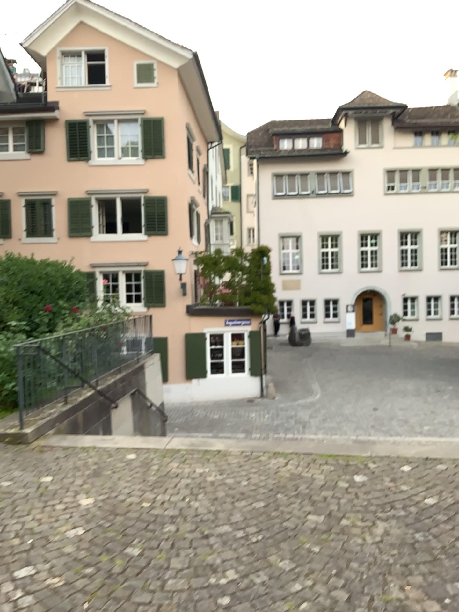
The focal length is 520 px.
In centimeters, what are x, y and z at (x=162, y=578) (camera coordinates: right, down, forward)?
(-38, 153, 287)

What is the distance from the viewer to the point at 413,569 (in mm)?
2930

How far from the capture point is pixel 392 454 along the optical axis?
4.78m

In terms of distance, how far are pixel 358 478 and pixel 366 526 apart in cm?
81

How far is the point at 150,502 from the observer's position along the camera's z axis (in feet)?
12.6

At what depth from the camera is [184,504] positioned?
3.80 meters

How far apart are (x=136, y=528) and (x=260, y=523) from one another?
835 millimetres

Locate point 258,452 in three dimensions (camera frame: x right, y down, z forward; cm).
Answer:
(26, 141, 492)

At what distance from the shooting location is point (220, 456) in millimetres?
4832

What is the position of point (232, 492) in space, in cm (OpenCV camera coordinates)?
(1, 147, 402)

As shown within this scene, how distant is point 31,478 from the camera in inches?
170

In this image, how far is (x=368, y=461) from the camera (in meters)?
4.64

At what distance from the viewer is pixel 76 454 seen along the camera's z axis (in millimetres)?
4891

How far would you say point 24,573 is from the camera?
2.90 metres
